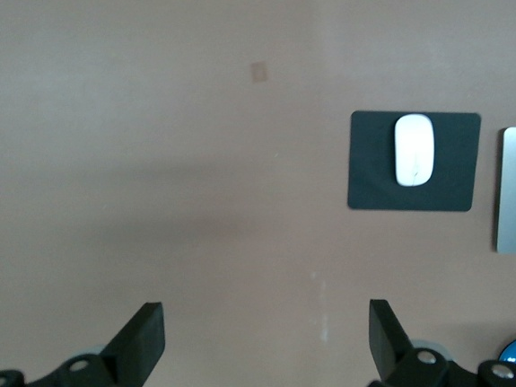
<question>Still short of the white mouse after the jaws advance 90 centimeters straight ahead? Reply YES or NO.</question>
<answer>NO</answer>
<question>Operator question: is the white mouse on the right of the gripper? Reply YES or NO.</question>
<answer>YES</answer>
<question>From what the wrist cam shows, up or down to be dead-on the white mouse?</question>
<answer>up</answer>
